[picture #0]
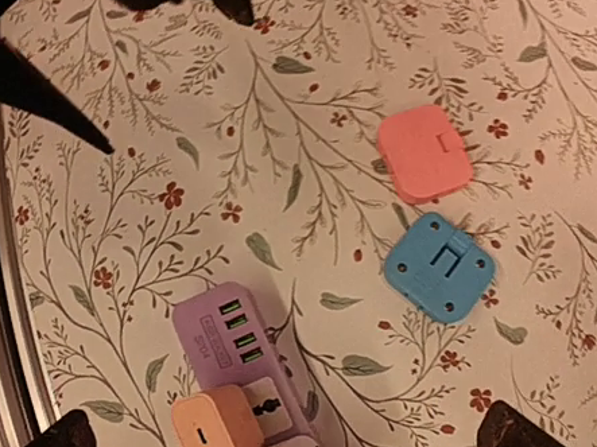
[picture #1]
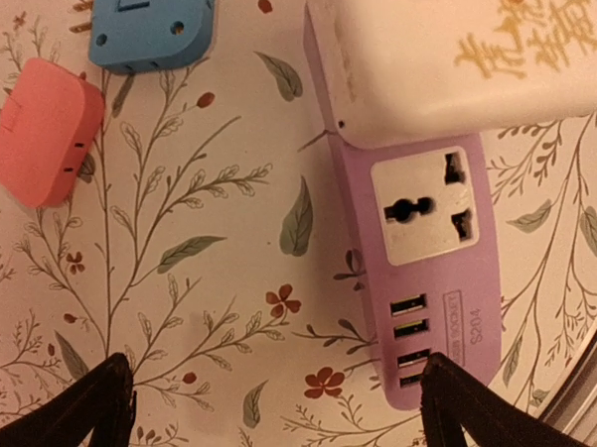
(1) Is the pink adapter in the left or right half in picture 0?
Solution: right
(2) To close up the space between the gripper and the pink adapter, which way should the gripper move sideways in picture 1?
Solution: left
